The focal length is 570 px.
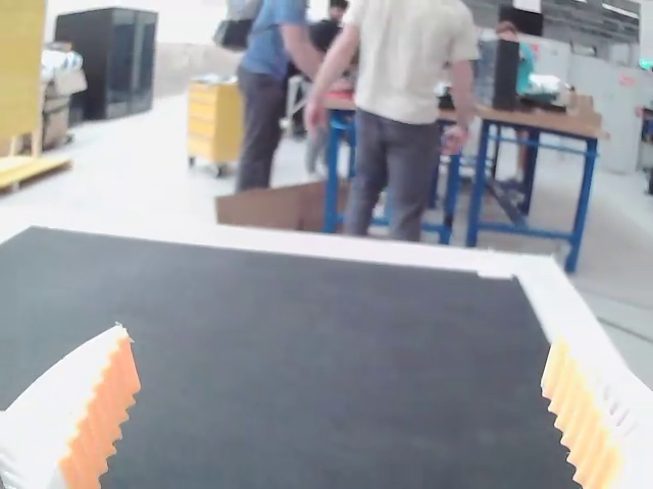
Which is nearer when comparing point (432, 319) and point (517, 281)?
point (432, 319)

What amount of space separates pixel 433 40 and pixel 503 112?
89.8 centimetres

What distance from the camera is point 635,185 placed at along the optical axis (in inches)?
271.09

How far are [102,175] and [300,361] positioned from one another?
4.90 m

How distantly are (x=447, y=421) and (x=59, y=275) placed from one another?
0.66 m

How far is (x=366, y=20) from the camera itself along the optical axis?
7.165 ft

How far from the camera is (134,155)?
584.0cm

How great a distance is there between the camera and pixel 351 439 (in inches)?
20.59

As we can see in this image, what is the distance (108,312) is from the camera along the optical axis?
2.419 feet

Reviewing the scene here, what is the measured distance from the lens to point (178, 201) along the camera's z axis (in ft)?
14.01

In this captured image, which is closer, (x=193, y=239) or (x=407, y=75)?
(x=193, y=239)

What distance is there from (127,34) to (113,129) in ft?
4.80

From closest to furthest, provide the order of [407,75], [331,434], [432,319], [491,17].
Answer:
[331,434] → [432,319] → [407,75] → [491,17]

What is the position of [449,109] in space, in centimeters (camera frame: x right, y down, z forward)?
(62.5, -80.1, 291.4)

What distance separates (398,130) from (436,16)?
0.53 m

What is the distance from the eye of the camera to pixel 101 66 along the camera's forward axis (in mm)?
6837

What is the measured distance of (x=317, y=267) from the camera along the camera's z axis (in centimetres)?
97.6

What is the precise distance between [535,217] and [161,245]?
13.318ft

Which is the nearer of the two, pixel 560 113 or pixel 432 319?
pixel 432 319

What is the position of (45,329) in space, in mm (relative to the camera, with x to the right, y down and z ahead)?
(-389, 98, 659)

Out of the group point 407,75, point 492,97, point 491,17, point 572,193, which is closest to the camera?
point 407,75

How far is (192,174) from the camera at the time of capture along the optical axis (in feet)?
16.94

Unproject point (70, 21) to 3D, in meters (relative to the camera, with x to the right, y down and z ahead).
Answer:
(-3.708, -3.318, 6.399)
